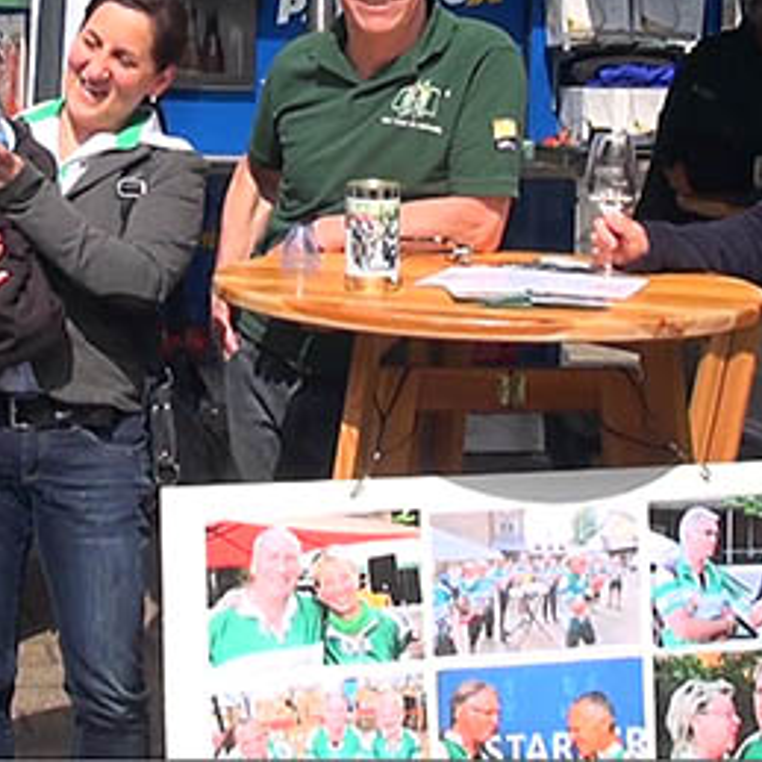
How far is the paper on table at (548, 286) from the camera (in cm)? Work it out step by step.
Endpoints: (420, 281), (645, 286)
Physical span ≈ 35.6 cm
Apparent span = √((645 - 420)² + (286 - 281)²) = 225 px
Focal length ≈ 1710 px
Depth = focal length × physical span / apparent span = 1710 × 35.6 / 225 = 270.6 cm
